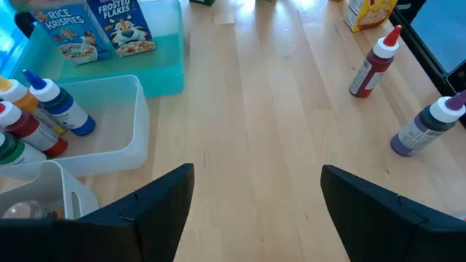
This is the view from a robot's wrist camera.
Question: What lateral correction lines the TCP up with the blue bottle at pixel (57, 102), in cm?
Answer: 24.1 cm left

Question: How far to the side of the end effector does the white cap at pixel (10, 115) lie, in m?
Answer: 0.274 m left

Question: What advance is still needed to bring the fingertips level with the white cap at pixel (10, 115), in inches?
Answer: 6.5 in

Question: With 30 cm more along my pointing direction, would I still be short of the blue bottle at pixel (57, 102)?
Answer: No

